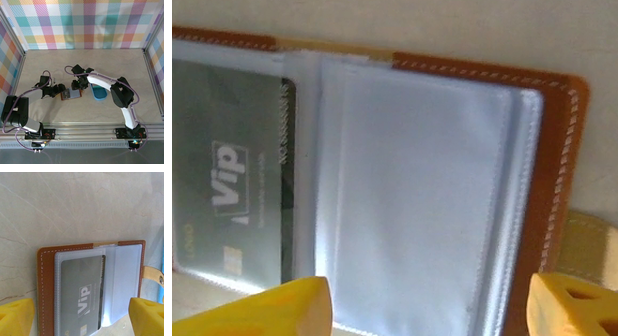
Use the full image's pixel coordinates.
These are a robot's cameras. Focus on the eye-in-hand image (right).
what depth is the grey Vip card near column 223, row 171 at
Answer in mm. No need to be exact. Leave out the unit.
158

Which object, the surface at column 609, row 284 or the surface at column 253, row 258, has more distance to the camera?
surface at column 253, row 258

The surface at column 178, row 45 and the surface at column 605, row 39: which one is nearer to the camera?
surface at column 605, row 39

